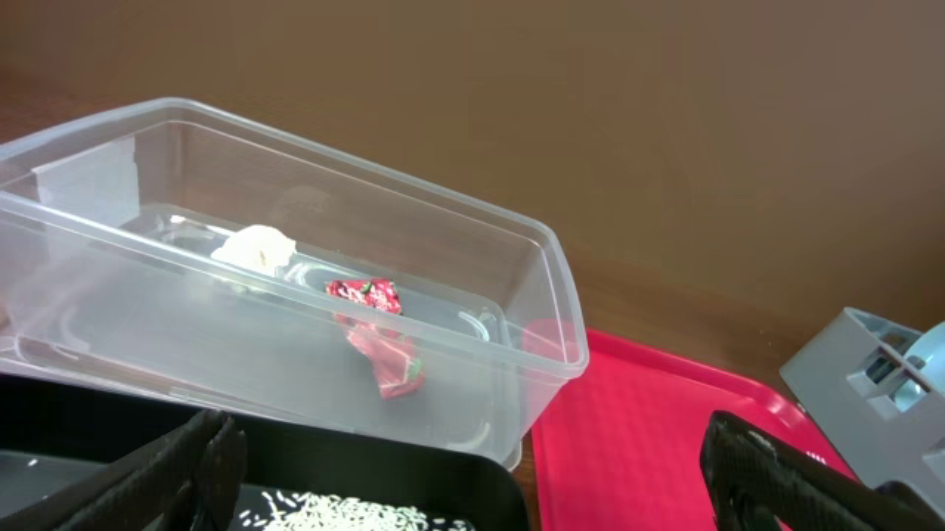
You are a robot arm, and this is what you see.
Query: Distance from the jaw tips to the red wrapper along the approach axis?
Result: 127 mm
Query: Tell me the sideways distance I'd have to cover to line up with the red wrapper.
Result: left by 47 mm
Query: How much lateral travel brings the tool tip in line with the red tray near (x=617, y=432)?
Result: right by 112 mm
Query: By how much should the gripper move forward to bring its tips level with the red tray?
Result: 205 mm
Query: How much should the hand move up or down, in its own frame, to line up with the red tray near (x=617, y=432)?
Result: down by 206 mm
